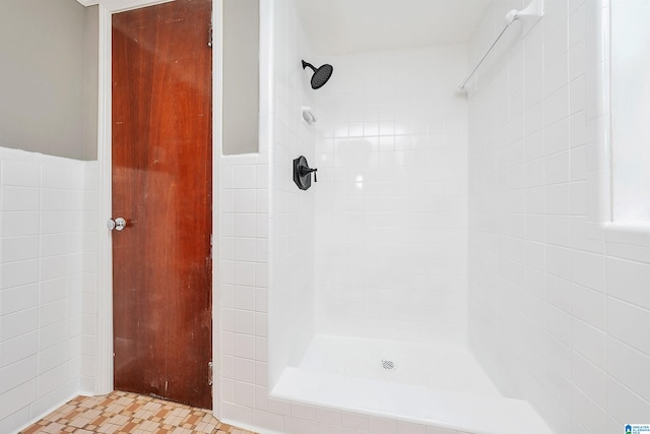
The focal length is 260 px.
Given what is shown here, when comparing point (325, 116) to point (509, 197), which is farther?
point (325, 116)

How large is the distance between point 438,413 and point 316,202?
1366 mm

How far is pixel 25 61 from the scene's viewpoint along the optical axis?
45.4 inches

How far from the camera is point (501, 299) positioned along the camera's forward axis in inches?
52.1

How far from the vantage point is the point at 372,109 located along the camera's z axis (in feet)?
6.07

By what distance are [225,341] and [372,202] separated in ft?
4.08

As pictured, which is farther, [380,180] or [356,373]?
[380,180]

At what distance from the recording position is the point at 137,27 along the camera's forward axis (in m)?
1.34

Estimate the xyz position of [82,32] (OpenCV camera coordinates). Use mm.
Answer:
(-1279, -976, 1372)

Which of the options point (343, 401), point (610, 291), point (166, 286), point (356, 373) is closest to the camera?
point (610, 291)

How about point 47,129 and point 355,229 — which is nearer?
point 47,129

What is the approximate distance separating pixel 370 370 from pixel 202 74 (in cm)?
185

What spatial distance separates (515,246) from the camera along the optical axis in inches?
47.3

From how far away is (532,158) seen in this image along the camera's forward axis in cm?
108

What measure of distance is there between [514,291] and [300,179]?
3.91 feet

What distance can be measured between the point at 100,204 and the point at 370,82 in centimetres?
181

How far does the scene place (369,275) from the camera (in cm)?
188

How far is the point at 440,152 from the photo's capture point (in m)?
1.78

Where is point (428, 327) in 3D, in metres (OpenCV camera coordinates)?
(0.72, 0.77, 1.81)

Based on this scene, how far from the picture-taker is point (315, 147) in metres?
1.91

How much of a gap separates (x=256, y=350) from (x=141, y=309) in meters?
0.67

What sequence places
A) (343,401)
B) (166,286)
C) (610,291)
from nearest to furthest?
(610,291)
(343,401)
(166,286)

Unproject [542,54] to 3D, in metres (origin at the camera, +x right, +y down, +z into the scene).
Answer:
(0.85, -0.63, 1.01)
